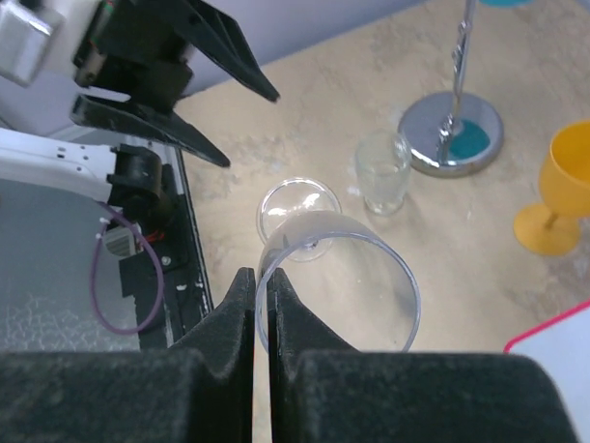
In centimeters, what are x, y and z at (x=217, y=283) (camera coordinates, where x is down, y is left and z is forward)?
(9.2, 11.4, 61.2)

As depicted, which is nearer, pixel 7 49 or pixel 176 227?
pixel 7 49

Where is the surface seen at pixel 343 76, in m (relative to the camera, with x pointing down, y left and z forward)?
(-0.252, -0.083, 0.745)

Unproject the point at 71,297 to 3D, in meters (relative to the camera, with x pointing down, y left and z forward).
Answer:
(0.120, 0.355, 0.639)

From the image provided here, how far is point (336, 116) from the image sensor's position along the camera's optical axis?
0.708 m

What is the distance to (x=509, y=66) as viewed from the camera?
2.252 ft

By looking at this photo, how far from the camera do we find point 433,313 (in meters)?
0.537

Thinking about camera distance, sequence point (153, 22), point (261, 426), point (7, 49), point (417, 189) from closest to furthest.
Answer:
point (261, 426)
point (7, 49)
point (153, 22)
point (417, 189)

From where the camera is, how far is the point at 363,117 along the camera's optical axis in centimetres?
69.6

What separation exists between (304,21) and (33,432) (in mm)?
848

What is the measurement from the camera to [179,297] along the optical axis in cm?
60.8

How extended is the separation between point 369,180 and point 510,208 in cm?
20.0

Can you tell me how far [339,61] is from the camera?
2.506ft

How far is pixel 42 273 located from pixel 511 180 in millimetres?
740

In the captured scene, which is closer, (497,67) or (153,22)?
(153,22)

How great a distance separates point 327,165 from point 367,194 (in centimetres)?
11.4

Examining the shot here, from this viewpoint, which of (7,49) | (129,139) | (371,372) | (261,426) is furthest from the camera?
(129,139)

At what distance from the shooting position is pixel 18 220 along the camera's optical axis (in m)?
0.735

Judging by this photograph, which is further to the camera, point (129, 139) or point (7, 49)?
point (129, 139)

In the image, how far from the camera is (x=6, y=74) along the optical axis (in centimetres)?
23.5

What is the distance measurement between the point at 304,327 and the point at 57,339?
655 millimetres

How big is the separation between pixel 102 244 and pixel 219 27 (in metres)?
0.480

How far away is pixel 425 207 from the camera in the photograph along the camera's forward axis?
60.4cm
